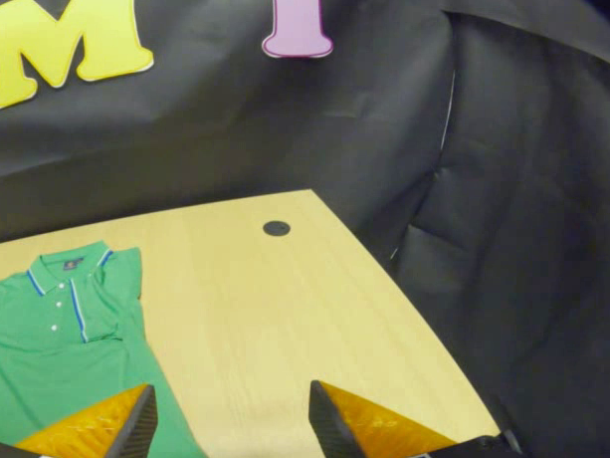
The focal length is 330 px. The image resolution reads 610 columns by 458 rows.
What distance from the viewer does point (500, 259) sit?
2.394 feet

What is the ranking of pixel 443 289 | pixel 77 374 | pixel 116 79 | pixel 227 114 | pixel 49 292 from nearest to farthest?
pixel 77 374 → pixel 49 292 → pixel 116 79 → pixel 227 114 → pixel 443 289

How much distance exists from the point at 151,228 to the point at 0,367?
17.12 inches

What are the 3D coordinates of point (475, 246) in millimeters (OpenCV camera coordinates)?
(474, 39, 791)

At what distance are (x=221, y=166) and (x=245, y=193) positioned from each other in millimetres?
100

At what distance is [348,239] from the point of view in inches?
23.71

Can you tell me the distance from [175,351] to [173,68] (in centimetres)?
56.6

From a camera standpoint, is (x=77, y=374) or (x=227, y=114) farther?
(x=227, y=114)

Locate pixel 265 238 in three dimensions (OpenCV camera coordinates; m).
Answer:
(-0.074, 0.020, 0.593)

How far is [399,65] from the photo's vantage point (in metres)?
0.662

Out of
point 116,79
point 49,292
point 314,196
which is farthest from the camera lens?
point 314,196

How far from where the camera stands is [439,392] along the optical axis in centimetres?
31.5

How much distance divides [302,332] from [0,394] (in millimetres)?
432

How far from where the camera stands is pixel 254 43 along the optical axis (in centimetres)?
53.6

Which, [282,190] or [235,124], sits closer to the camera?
[235,124]

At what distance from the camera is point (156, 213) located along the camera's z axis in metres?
0.668

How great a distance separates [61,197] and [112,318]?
0.391m

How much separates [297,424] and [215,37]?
713 mm

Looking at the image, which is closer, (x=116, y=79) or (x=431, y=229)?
(x=116, y=79)

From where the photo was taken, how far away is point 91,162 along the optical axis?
1.779 ft

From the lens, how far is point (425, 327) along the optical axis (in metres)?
0.409

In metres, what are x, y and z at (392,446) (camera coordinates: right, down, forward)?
(0.035, 0.078, 0.080)

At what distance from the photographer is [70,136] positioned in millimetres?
491
